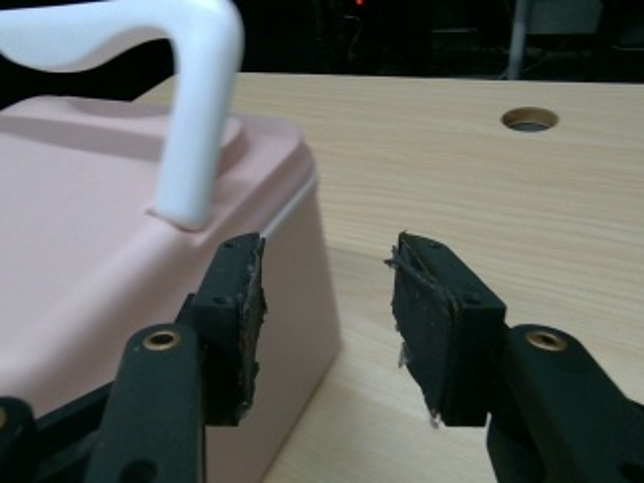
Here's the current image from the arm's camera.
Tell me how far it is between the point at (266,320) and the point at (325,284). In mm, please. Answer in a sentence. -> The Euclidean distance from the point at (266,320) to the point at (325,284) measures 53 millimeters.
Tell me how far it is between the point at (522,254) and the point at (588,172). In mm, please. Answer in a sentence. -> The Euclidean distance from the point at (522,254) to the point at (588,172) measures 114 millimeters.
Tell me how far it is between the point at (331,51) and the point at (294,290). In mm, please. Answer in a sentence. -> The Euclidean distance from the point at (331,51) to the point at (294,290) measures 1870 millimeters.
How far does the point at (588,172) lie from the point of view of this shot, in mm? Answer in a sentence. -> Along the camera's viewing axis, the point at (588,172) is 363 millimeters out.
